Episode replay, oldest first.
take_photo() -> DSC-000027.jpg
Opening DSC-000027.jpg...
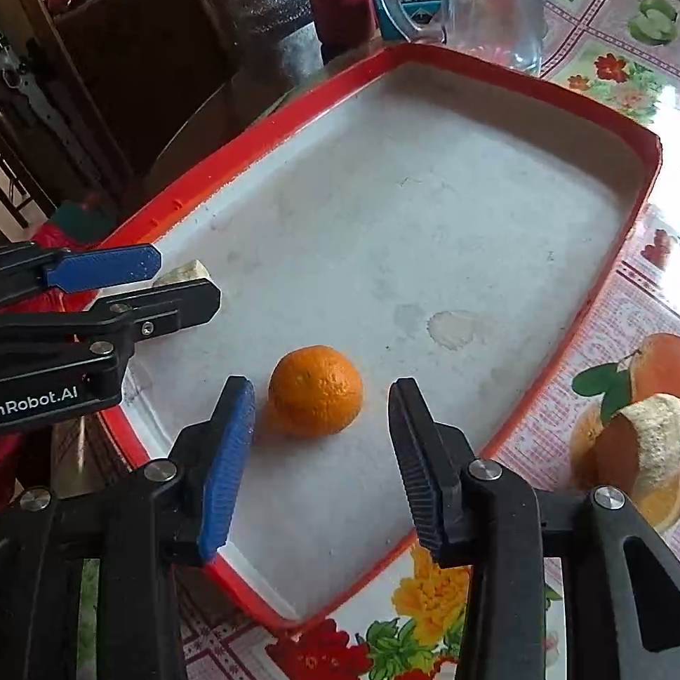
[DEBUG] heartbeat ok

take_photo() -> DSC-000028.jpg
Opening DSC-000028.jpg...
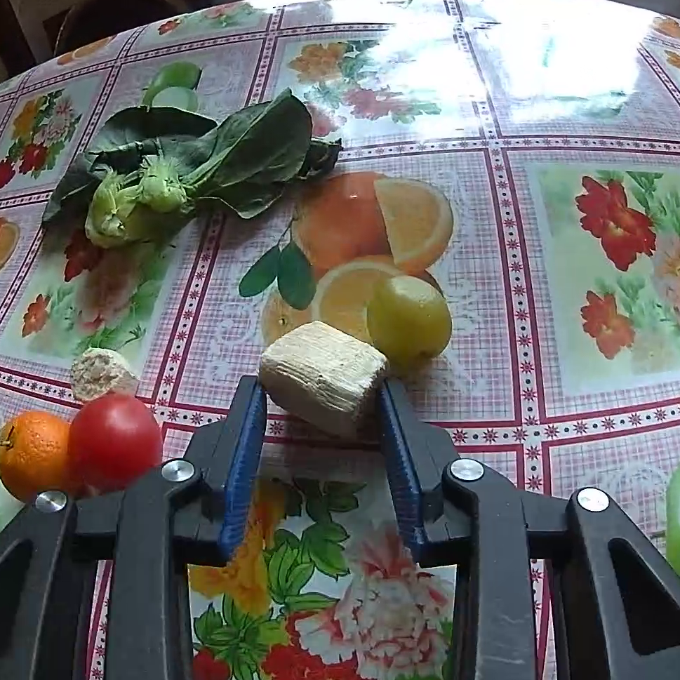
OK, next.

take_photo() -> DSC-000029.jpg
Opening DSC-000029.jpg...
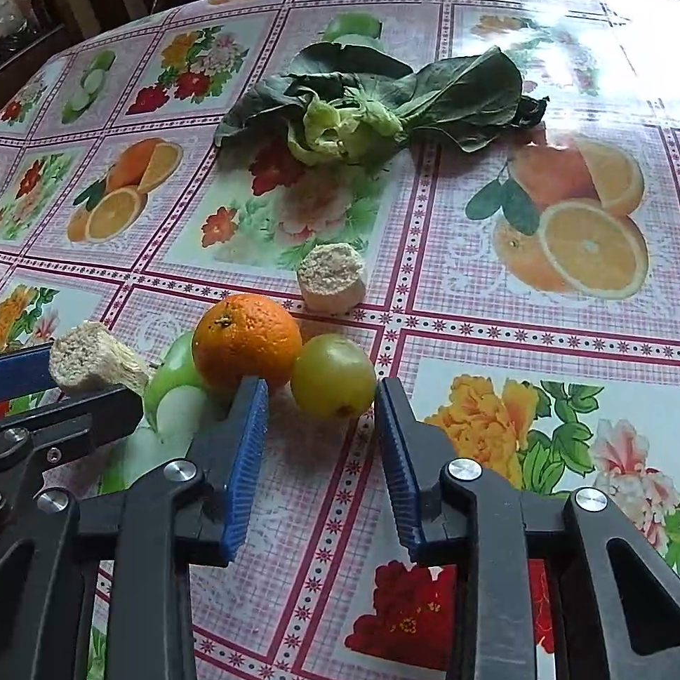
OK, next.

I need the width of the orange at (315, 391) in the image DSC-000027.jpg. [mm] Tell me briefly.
35 mm wide.
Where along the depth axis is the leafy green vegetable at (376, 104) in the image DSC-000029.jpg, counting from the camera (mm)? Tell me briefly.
Around 186 mm.
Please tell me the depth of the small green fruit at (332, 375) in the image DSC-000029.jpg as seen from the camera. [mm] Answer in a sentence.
I'd say 120 mm.
